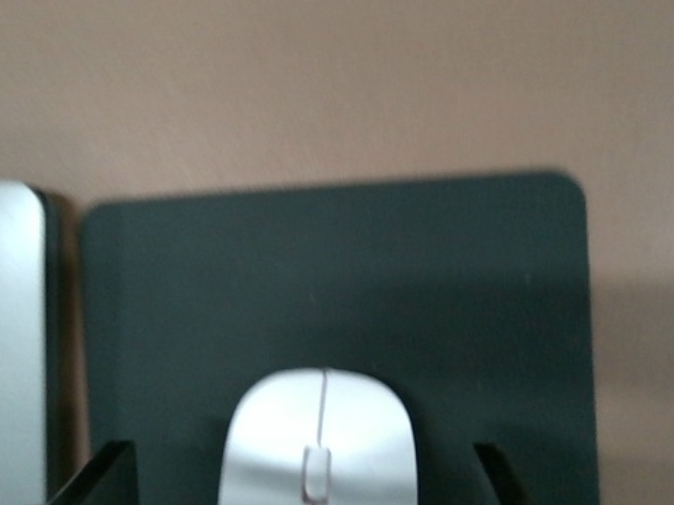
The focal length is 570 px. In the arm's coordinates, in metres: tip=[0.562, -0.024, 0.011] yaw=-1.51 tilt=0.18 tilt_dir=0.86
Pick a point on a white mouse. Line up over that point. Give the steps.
White mouse: pixel (321, 494)
Spot straight below the gripper: (303, 478)
Gap right in the picture ≈ 0.006 m
Gap up in the picture ≈ -0.001 m
Picture right, in the arm's axes = (cos(yaw), sin(yaw)) = (cos(-1.51), sin(-1.51)) = (0.061, -0.998)
Picture up, in the arm's axes = (-sin(yaw), cos(yaw)) = (0.998, 0.061)
Move = gap right * picture right + gap up * picture up = 0.006 * (0.061, -0.998) + (-0.001) * (0.998, 0.061) = (-0.001, -0.006) m
Target = tip + move = (0.562, -0.024) + (-0.001, -0.006) = (0.561, -0.030) m
Distance to move = sqrt((-0.001)^2 + (-0.006)^2) = 0.006 m
Lined up before the move (within 0.02 m)? 0.006 < 0.02, so yes
